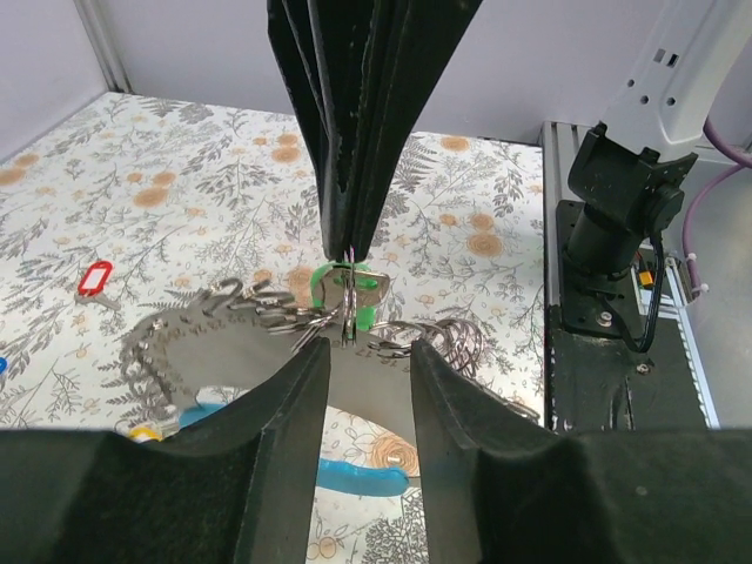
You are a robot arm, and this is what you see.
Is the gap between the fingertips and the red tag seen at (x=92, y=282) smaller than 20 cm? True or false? False.
